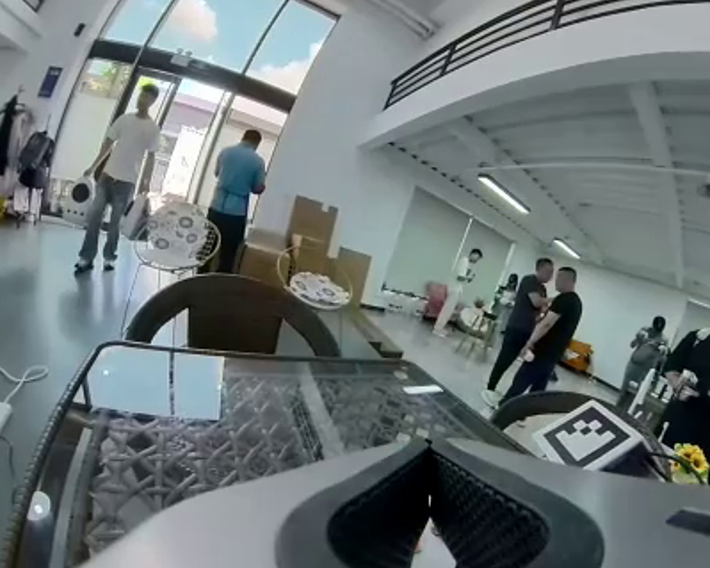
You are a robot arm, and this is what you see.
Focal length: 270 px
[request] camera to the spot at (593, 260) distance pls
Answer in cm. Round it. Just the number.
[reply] 394
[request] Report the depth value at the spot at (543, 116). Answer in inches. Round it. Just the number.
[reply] 72
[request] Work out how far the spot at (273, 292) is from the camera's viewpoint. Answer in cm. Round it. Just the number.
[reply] 85
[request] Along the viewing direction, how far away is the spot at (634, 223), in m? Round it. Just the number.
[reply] 2.40
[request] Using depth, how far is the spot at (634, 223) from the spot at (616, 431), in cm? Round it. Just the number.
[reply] 433
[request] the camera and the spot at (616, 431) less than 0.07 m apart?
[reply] no
